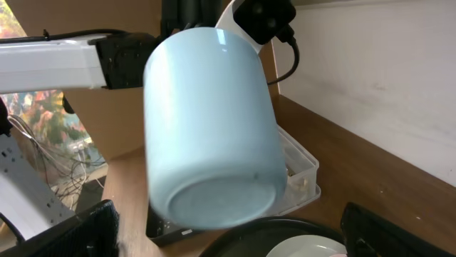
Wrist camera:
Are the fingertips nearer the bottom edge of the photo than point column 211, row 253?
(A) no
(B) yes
(A)

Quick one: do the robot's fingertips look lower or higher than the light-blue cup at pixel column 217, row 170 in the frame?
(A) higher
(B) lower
(B)

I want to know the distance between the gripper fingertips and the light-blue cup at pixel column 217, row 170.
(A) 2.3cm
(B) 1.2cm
(A)

